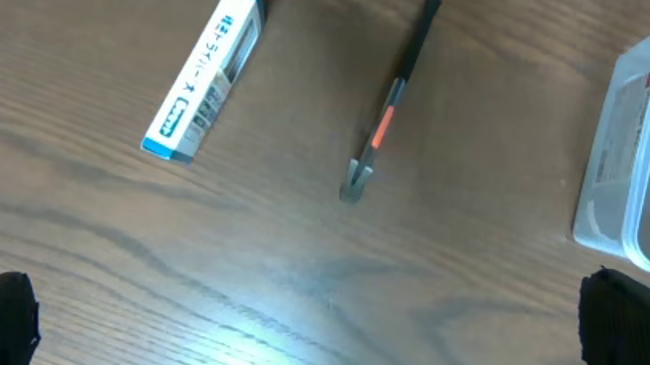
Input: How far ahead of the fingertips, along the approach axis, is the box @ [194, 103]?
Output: About 0.240m.
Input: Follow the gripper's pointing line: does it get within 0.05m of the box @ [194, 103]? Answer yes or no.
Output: No.
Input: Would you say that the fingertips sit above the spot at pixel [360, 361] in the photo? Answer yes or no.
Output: Yes.
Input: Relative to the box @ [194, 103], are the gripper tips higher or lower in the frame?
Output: Lower.
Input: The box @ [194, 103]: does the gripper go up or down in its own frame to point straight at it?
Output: Down.
